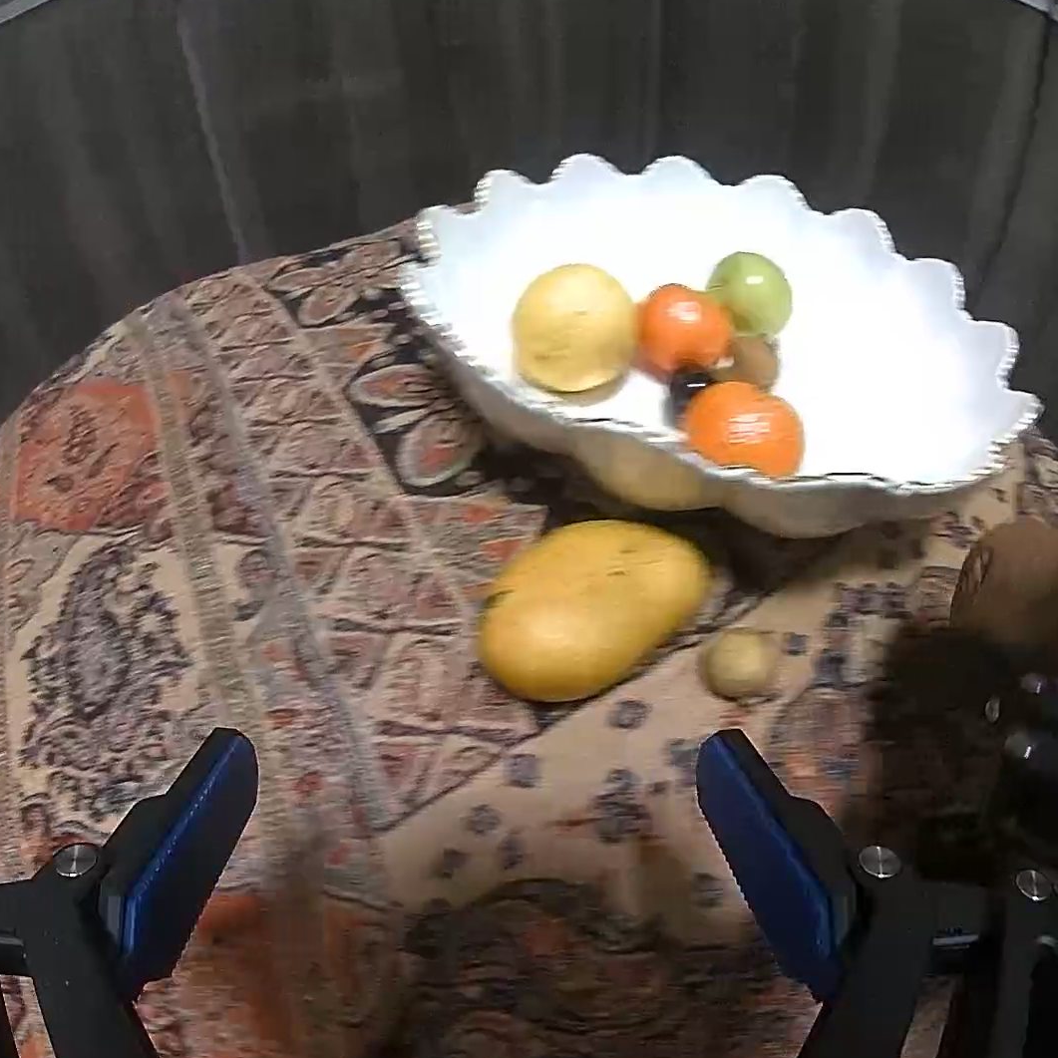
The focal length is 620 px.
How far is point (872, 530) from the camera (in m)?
0.214
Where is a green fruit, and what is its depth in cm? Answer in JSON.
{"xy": [746, 284], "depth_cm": 24.9}
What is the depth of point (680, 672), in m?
0.187
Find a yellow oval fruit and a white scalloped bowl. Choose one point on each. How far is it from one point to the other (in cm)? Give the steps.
Yellow oval fruit: at (596, 595), depth: about 17.0 cm
White scalloped bowl: at (907, 406), depth: about 23.6 cm
Offset in the image plane: about 19.5 cm
Depth offset = 23.6 - 17.0 = 6.6 cm
Distance = sqrt(offset in the image plane^2 + depth offset^2) = sqrt(19.5^2 + 6.6^2) = 20.6 cm
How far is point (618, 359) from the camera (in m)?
0.239
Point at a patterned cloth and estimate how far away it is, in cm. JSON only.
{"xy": [475, 951], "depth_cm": 14.0}
